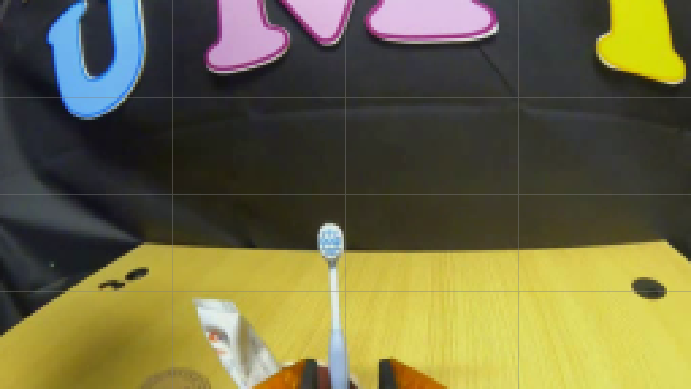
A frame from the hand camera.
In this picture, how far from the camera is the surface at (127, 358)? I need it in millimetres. 273
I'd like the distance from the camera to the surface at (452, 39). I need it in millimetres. 306
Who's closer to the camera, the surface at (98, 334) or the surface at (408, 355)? surface at (408, 355)
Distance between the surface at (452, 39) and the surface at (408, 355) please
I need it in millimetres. 378
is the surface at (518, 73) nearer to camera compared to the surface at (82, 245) Yes.
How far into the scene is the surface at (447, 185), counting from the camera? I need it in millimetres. 389
